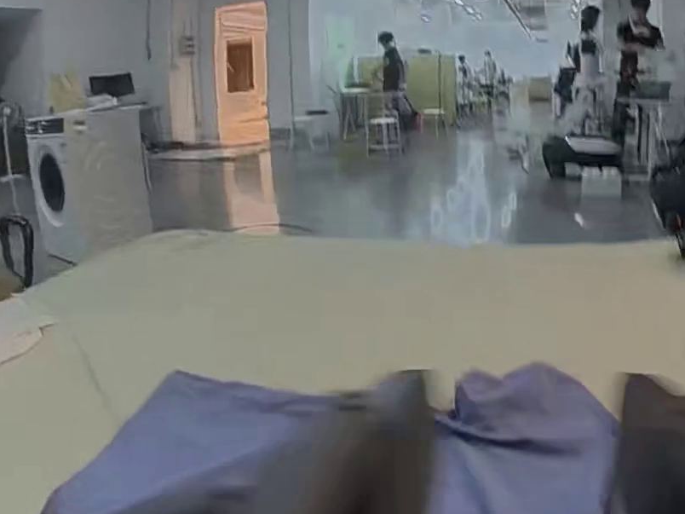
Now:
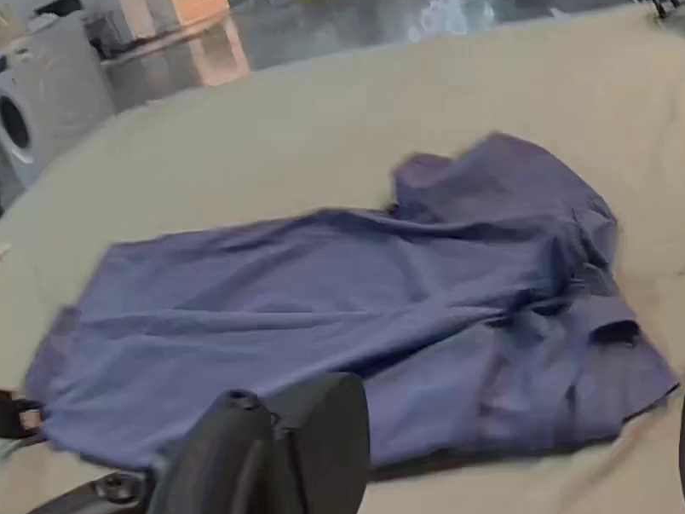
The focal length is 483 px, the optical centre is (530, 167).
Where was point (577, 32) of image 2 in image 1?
[608, 266]
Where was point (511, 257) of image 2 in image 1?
[550, 471]
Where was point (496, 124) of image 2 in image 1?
[539, 353]
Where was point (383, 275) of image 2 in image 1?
[441, 468]
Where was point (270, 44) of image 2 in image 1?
[303, 190]
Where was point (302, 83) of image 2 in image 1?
[356, 264]
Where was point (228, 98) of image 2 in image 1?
[282, 253]
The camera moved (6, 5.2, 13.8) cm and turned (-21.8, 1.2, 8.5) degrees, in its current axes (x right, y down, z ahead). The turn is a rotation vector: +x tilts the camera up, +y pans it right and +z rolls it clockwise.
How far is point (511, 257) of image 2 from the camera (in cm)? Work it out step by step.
In image 1: (550, 471)
Lens distortion: too large to triangulate
Depth ~ 41.8 cm
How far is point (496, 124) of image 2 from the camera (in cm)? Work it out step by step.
In image 1: (539, 353)
Lens distortion: too large to triangulate
Depth ~ 65.4 cm
